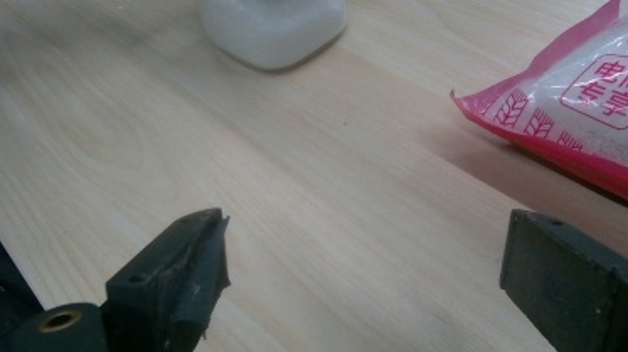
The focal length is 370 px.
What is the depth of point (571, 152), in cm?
14.0
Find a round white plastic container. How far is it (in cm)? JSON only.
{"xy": [268, 31], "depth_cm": 18.8}
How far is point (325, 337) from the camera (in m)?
0.131
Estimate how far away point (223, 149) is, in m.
0.182
